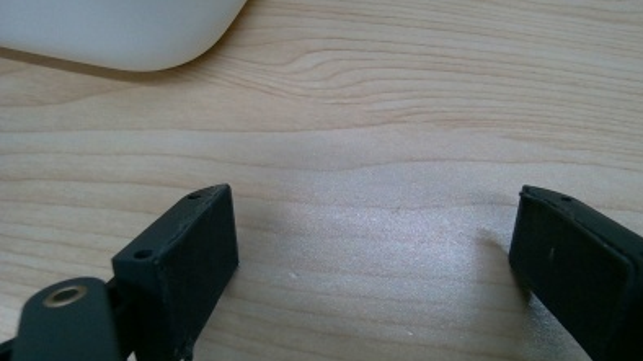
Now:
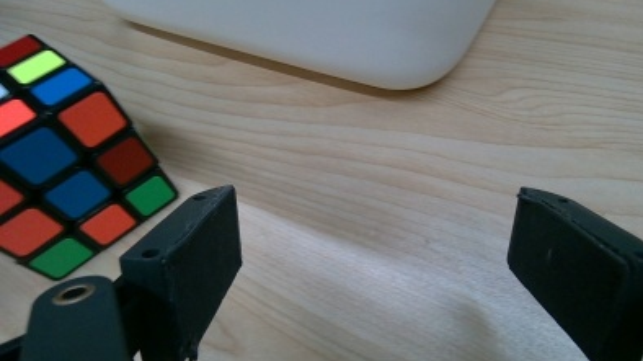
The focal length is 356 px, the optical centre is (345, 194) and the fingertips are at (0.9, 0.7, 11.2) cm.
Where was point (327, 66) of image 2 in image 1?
[53, 48]
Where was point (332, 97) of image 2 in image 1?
[69, 88]
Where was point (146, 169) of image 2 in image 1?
out of view
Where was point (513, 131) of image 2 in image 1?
[302, 111]
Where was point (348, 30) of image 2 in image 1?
out of view
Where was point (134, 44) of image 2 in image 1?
out of view
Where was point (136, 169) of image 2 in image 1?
out of view
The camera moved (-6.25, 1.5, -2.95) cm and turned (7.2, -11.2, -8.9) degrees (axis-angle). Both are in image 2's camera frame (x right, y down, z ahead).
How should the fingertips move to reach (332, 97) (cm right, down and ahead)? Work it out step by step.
Match in image 1: (69, 88)
Lens distortion: small
Corrected for the turn = (69, 88) rotated by (-7.2, 11.2, 8.9) degrees = (186, 114)
Shift in x = 186 − 332 = -146 px
Pixels from centre = 186 − 345 = -159 px
Depth = (focal length × move right − pixels from centre × move ahead) / shift = (356 × (-6.25) − (-159) × (-2.95)) / (-146) = (-2225 − 469.05) / (-146) = -2694.05 / (-146) = 18.5 cm
Right of the camera = (x − centre x) × depth / focal length = (332 − 345) × 18.5 / 356 = -0.7 cm
Down from the camera = (y − centre y) × depth / focal length = (97 − 194) × 18.5 / 356 = -5.0 cm
Offset = (right, down, depth) − fingertips = (-0.7, -5.0, 18.5) − (0.9, 0.7, 11.2) = (-1.6, -5.7, 7.3) cm
Between the fingers? no
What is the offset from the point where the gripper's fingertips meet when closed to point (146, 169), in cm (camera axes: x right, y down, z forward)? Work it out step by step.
Match in image 1: out of view, so can't triangulate
Estimated depth ≈ 13.4 cm
Right of the camera = (x − centre x) × depth / focal length = (146 − 345) × 13.4 / 356 = -7.5 cm
Down from the camera = (y − centre y) × depth / focal length = (169 − 194) × 13.4 / 356 = -0.9 cm
Offset = (right, down, depth) − fingertips = (-7.5, -0.9, 13.4) − (0.9, 0.7, 11.2) = (-8.4, -1.6, 2.2) cm
Between the fingers? no
